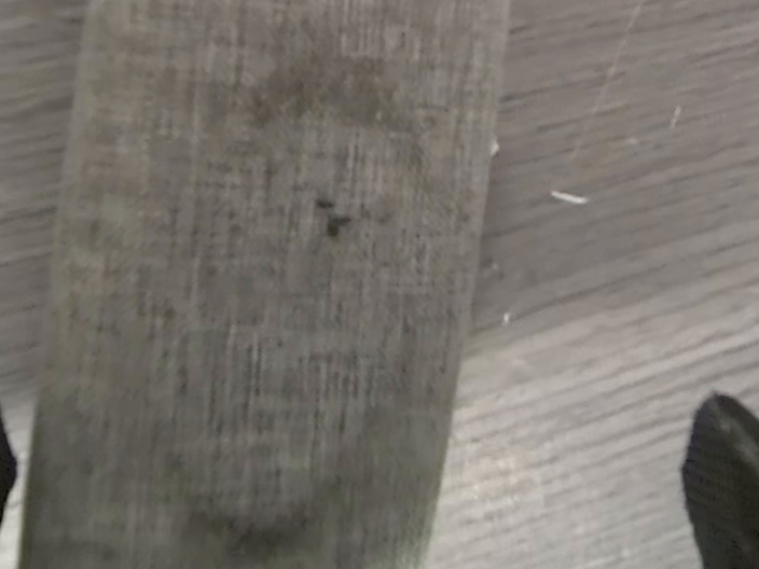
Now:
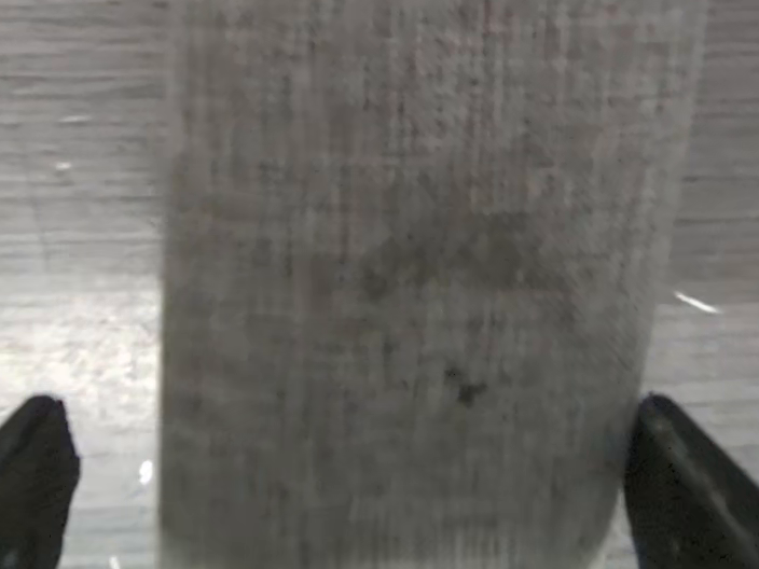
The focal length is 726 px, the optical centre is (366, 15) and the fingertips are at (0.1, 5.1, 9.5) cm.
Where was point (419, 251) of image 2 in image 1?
[299, 84]
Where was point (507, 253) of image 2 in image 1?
[369, 94]
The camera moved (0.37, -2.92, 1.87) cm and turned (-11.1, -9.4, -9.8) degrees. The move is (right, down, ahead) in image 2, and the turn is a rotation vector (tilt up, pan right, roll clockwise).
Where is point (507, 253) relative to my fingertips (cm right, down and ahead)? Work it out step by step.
Match in image 1: (369, 94)
Lens distortion: small
With the camera's turn undone = (369, 94) rotated by (11.1, 9.4, 9.8) degrees = (487, -37)
Disparity in y = -37 − 253 = -290 px
Pixels from centre = -37 − 15 = -52 px
Depth = (focal length × move down − pixels from centre × move ahead) ÷ disparity = (726 × (-2.92) − (-52) × 1.87) ÷ (-290) = (-2119.92 − (-97.24)) ÷ (-290) = -2022.68 ÷ (-290) = 7.0 cm
Right of the camera ≈ 1.4 cm
Down from the camera ≈ 2.1 cm
From the fingertips = (right, down, depth) − fingertips = (1.4, 2.1, 7.0) − (0.1, 5.1, 9.5) = (1.3, -3.0, -2.5) cm
Between the fingers? no
